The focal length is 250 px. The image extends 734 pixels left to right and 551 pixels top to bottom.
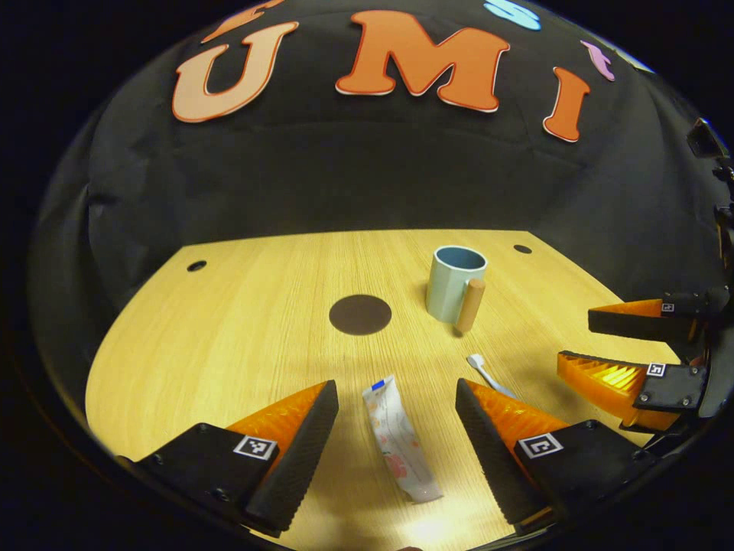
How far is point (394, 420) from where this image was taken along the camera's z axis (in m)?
0.174

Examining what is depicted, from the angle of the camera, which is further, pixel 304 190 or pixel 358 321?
pixel 304 190

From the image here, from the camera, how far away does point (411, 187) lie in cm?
58.3

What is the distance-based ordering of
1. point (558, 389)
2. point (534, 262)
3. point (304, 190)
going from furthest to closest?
point (304, 190), point (534, 262), point (558, 389)

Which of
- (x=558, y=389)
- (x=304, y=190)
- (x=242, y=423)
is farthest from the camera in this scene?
(x=304, y=190)

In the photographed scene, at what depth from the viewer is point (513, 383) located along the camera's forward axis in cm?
21.3

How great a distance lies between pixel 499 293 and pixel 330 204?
0.461 m

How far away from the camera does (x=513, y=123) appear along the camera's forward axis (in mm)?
435

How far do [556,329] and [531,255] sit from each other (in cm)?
29.5

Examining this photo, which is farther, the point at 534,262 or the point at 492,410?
the point at 534,262

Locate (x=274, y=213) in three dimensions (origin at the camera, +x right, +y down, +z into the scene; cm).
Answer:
(-24.8, -18.4, 59.7)

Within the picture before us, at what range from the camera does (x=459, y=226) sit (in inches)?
26.35

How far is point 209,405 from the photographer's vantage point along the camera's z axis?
0.188 metres

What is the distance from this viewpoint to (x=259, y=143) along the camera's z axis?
0.455 m

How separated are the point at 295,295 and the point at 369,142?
418mm

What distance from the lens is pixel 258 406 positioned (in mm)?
200

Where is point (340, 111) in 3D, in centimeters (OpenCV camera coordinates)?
(-7.0, -41.0, 42.5)

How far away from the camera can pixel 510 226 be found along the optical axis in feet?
2.194

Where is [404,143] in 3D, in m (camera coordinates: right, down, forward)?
(0.081, -0.355, 0.497)

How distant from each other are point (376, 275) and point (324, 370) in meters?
0.218

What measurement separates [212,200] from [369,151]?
0.436 metres

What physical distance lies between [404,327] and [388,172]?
439 millimetres

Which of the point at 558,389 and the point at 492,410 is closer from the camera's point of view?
the point at 492,410
